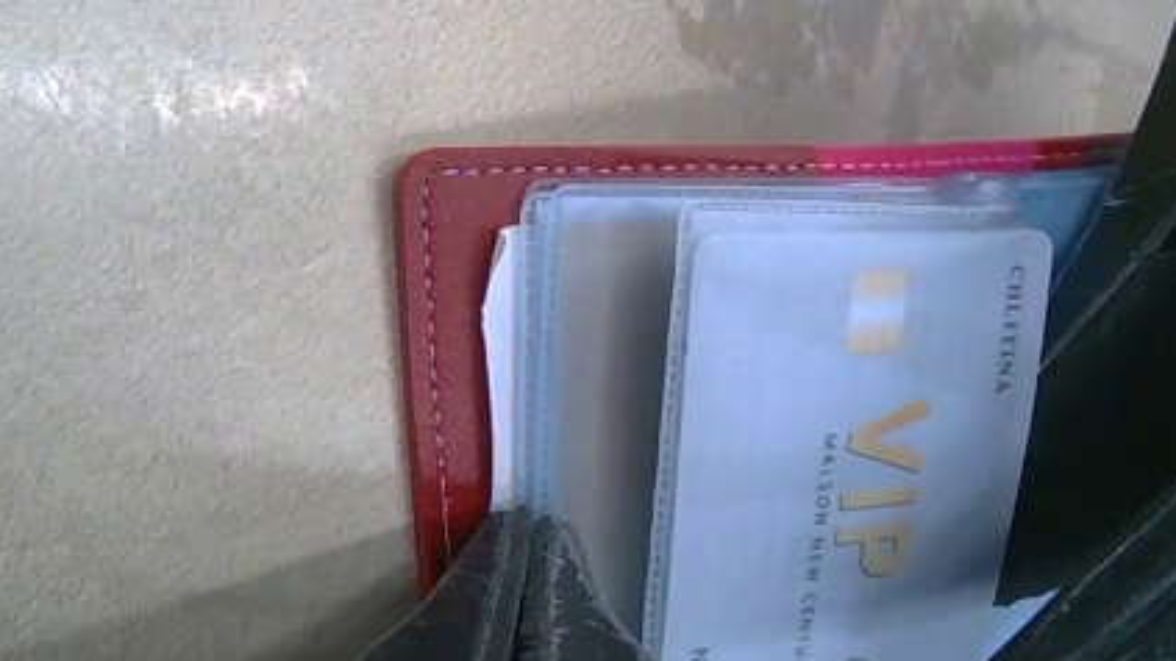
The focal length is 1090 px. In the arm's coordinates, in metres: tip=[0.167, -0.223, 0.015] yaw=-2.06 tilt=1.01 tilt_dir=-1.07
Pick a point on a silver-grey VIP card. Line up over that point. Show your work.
Silver-grey VIP card: at (849, 440)
Going straight down, the gripper lands at: (501, 536)
Gap right in the picture: about 0.032 m
Gap up in the picture: about 0.014 m
Picture right, in the arm's axes = (cos(yaw), sin(yaw)) = (cos(-2.06), sin(-2.06)) = (-0.470, -0.883)
Picture up, in the arm's axes = (-sin(yaw), cos(yaw)) = (0.883, -0.470)
Move = gap right * picture right + gap up * picture up = 0.032 * (-0.470, -0.883) + 0.014 * (0.883, -0.470) = (-0.003, -0.035) m
New position = tip + move = (0.167, -0.223) + (-0.003, -0.035) = (0.164, -0.258) m
Distance to move = sqrt((-0.003)^2 + (-0.035)^2) = 0.035 m
Lined up already (within 0.02 m)? 0.035 >= 0.02, so no
